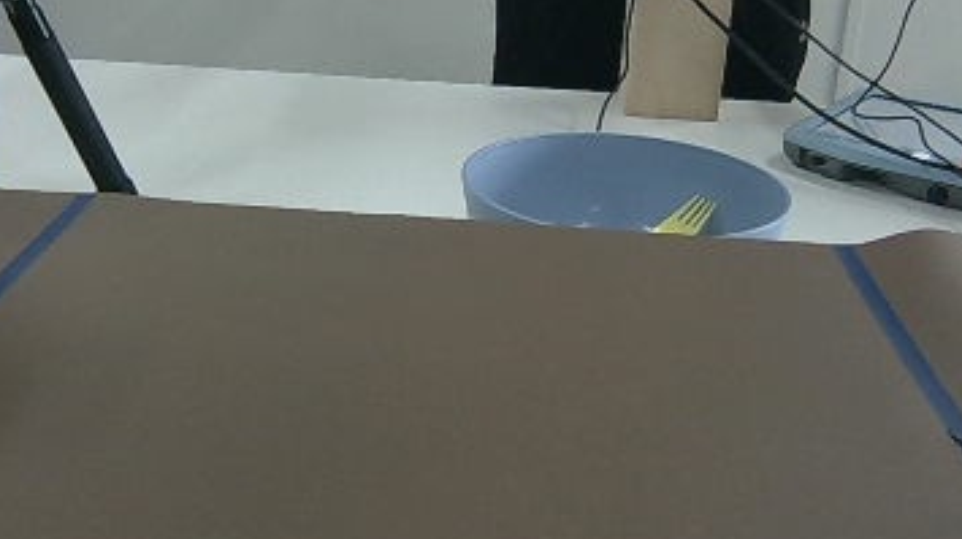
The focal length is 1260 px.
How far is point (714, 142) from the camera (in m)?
1.173
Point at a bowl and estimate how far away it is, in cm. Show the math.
Location: (570, 177)
Edge pixels: (464, 171), (786, 192)
Apparent size = √((786 − 464)² + (192 − 171)²) = 323 px
Actual size ≈ 19.5 cm
Depth = focal length × actual size ÷ apparent size = 1260 × 19.5 ÷ 323 = 76.1 cm
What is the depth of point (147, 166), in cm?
102.7
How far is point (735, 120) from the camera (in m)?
1.243
